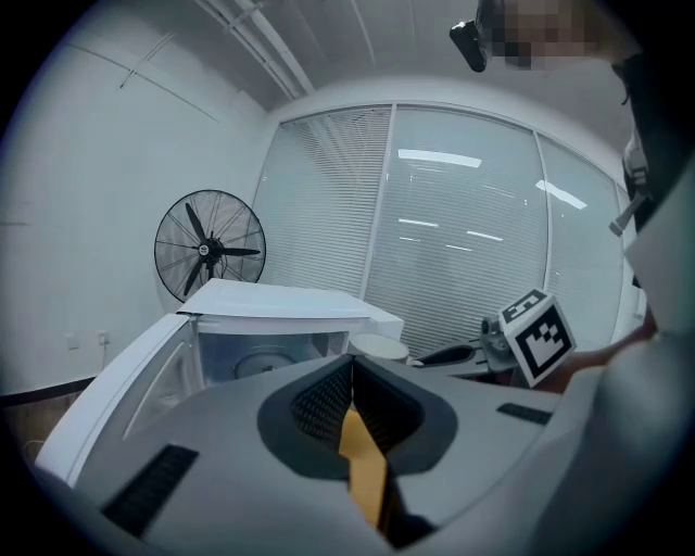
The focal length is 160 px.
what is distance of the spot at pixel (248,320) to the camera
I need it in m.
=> 0.225
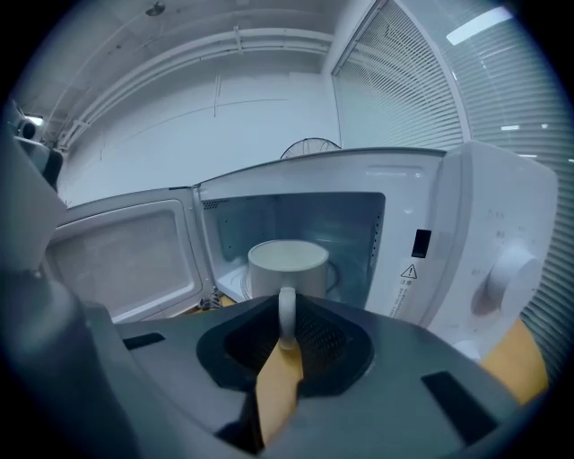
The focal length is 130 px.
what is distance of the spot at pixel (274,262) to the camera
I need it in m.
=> 0.118
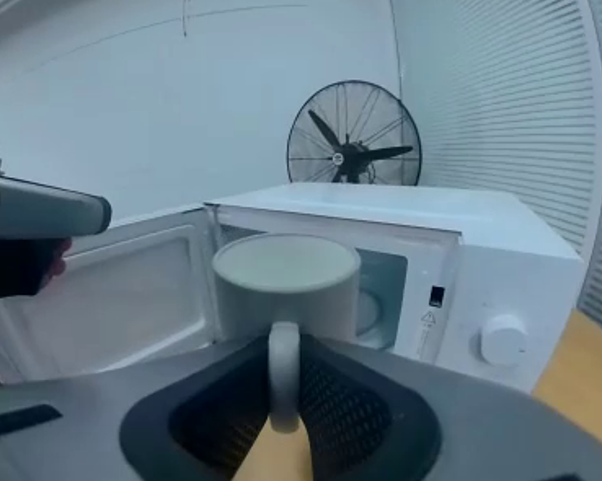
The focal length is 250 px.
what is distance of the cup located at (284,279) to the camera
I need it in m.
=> 0.116
